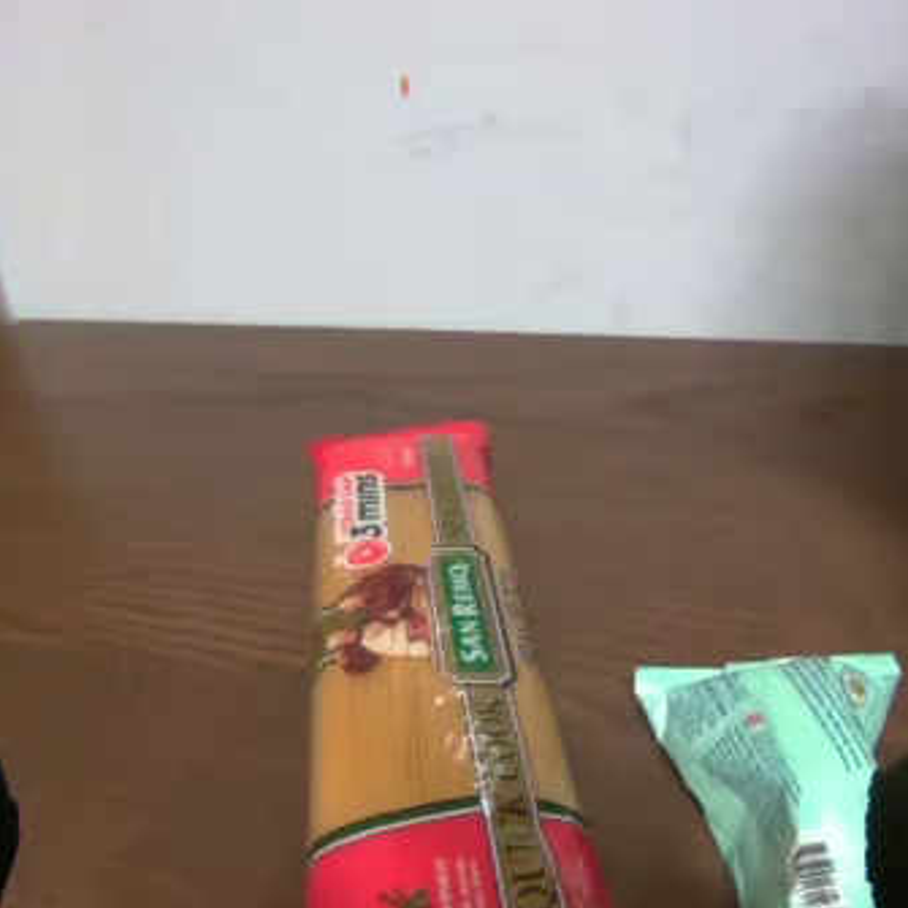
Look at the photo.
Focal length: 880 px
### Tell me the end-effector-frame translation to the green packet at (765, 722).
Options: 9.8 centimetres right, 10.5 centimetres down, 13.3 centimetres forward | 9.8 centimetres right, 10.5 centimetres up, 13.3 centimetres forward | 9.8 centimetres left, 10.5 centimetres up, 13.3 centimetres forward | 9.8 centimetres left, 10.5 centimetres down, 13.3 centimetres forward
9.8 centimetres right, 10.5 centimetres down, 13.3 centimetres forward

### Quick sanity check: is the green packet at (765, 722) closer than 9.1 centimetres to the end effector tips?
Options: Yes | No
No

